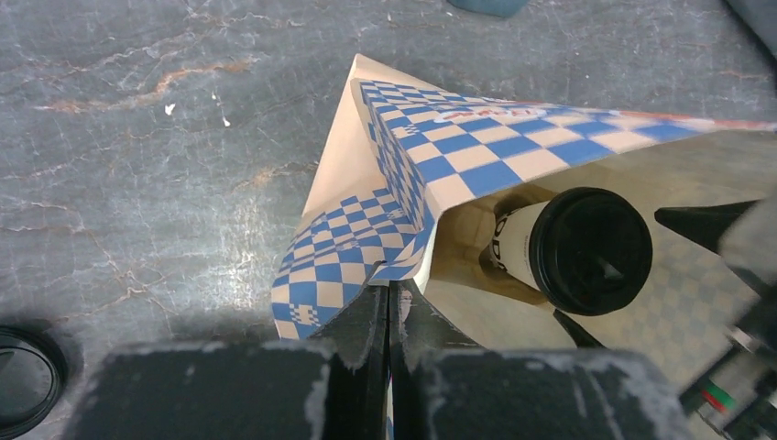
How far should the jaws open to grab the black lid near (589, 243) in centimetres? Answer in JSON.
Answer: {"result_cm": 8.2}
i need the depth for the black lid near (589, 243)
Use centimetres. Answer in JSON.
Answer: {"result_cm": 26.5}
